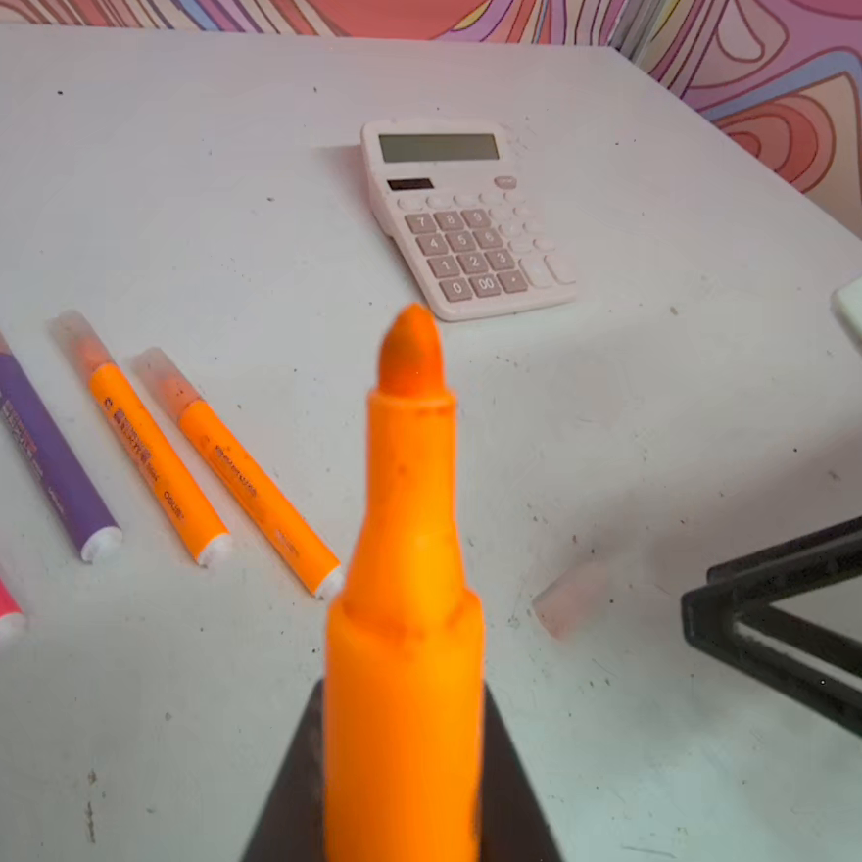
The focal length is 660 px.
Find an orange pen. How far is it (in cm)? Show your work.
Position in the image: (398, 721)
Endpoints: (328, 623), (484, 626)
Size in pixels = √((484 - 328)² + (626 - 623)²) = 156 px
Physical size ≈ 1.5 cm
Depth = focal length × physical size / size in pixels = 660 × 1.5 / 156 = 6.3 cm
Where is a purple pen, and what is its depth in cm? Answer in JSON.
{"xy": [71, 493], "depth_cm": 24.7}
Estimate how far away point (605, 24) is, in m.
0.836
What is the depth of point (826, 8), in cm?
68.2
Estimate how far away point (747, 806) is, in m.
0.252
